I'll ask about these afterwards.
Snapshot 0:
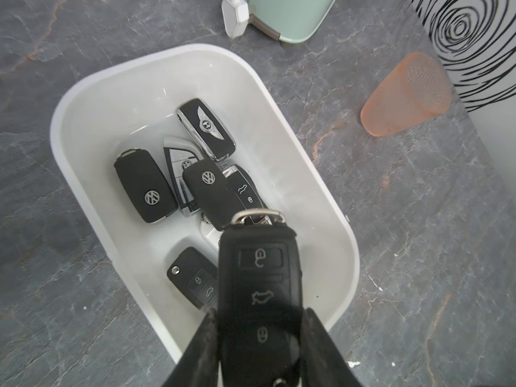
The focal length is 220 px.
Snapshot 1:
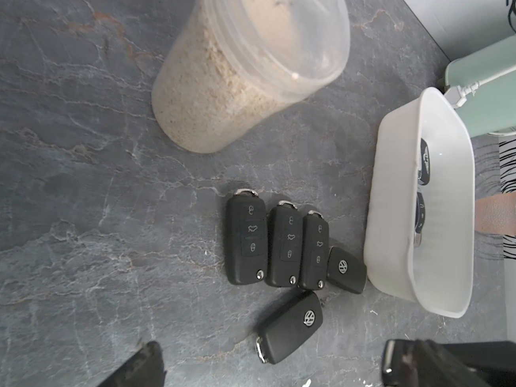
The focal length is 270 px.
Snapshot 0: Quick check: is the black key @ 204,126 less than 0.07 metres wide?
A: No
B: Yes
B
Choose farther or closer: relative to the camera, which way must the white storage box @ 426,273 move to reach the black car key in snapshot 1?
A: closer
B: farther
A
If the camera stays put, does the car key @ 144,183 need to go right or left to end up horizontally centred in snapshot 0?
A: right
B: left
A
